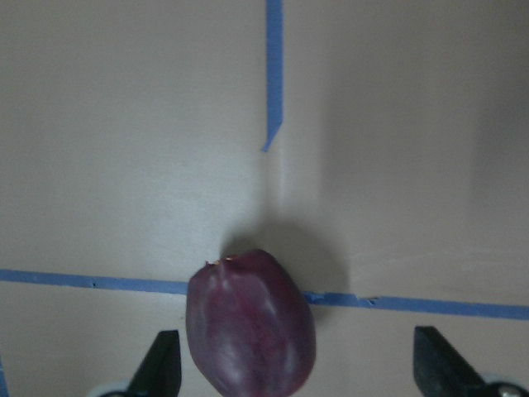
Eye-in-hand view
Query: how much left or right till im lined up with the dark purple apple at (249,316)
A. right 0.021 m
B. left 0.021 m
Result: B
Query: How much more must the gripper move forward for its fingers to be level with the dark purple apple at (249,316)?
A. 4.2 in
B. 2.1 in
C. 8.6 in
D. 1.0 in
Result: B
